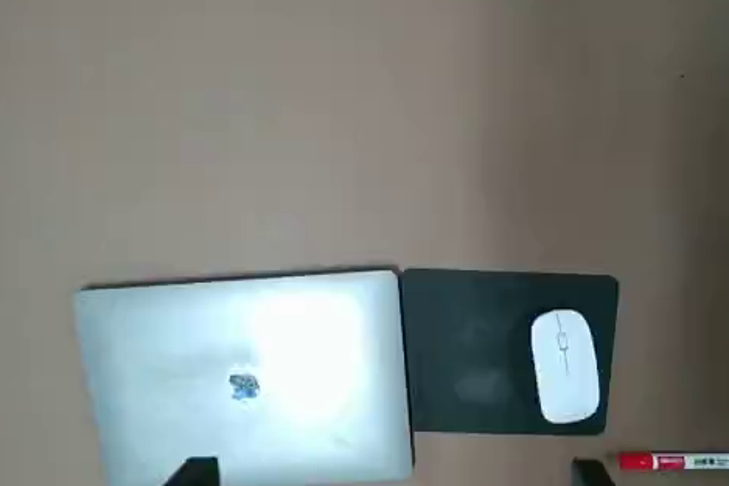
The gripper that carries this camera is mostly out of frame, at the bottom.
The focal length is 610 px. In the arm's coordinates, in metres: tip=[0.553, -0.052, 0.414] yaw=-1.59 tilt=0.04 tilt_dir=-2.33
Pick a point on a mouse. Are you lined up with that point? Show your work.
Mouse: pixel (565, 361)
Spot straight below the gripper: (416, 257)
Offset right in the picture ~ 0.138 m
Offset up in the picture ~ -0.095 m
Picture right, in the arm's axes = (cos(yaw), sin(yaw)) = (cos(-1.59), sin(-1.59)) = (-0.019, -1.000)
Picture up, in the arm's axes = (-sin(yaw), cos(yaw)) = (1.000, -0.019)
Move = offset right * picture right + offset up * picture up = 0.138 * (-0.019, -1.000) + (-0.095) * (1.000, -0.019) = (-0.098, -0.136) m
Goal = tip + move = (0.553, -0.052) + (-0.098, -0.136) = (0.455, -0.188) m
Length of the move = sqrt((-0.098)**2 + (-0.136)**2) = 0.168 m
Lined up (within 0.02 m)? 0.168 >= 0.02, so no
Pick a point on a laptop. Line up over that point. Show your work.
Laptop: pixel (271, 376)
Spot straight below the gripper: (416, 257)
Offset right in the picture ~ -0.139 m
Offset up in the picture ~ -0.113 m
Picture right, in the arm's axes = (cos(yaw), sin(yaw)) = (cos(-1.59), sin(-1.59)) = (-0.019, -1.000)
Picture up, in the arm's axes = (-sin(yaw), cos(yaw)) = (1.000, -0.019)
Move = offset right * picture right + offset up * picture up = -0.139 * (-0.019, -1.000) + (-0.113) * (1.000, -0.019) = (-0.110, 0.141) m
Goal = tip + move = (0.553, -0.052) + (-0.110, 0.141) = (0.443, 0.089) m
Length of the move = sqrt((-0.110)**2 + 0.141**2) = 0.179 m
Lined up before the move (within 0.02 m)? 0.179 >= 0.02, so no
